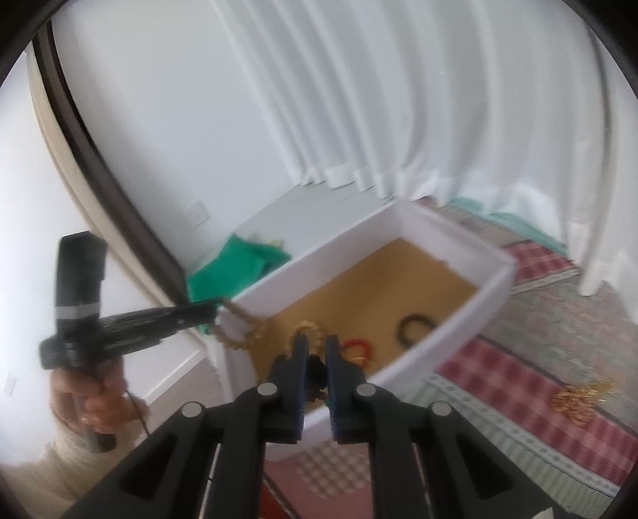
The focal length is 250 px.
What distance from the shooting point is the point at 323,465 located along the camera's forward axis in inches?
10.99

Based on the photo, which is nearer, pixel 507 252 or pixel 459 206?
pixel 507 252

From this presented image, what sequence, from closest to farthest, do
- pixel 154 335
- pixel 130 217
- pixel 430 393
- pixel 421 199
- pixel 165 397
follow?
pixel 154 335 < pixel 430 393 < pixel 421 199 < pixel 130 217 < pixel 165 397

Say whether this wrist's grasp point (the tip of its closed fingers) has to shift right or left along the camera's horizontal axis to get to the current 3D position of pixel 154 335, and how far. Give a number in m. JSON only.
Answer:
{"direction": "left", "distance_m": 0.121}

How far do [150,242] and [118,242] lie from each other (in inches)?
6.52

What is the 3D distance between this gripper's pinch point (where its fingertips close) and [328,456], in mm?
279

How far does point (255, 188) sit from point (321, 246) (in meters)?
0.678

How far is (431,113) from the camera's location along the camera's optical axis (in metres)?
0.426

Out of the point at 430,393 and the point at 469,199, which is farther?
the point at 469,199

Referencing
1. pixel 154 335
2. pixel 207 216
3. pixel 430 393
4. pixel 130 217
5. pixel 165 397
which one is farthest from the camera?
pixel 165 397

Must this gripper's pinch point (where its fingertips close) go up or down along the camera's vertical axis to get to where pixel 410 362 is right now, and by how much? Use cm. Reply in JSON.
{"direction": "down", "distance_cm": 6.6}

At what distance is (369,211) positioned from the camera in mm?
715

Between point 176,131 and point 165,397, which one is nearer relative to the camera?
point 176,131

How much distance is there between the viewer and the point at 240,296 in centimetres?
48.2

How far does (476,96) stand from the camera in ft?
1.012

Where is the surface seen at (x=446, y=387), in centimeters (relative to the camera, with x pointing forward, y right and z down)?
(29.6, 19.4, 16.4)

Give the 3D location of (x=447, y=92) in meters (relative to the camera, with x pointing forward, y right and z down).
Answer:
(0.338, 0.269, -0.374)

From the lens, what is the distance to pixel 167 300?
2.595 feet

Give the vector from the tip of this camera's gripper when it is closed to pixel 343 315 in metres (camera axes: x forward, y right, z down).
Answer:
(0.339, 0.055, 0.040)

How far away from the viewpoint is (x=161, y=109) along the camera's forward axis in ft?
2.098

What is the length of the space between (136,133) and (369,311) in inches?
39.62

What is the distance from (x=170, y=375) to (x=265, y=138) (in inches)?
59.60

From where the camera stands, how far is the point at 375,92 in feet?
1.645

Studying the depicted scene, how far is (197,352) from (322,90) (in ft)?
5.012

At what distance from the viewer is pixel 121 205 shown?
2.197ft

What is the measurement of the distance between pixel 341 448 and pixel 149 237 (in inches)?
37.00

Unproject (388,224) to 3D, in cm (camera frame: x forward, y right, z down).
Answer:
(53.1, 16.8, -11.7)
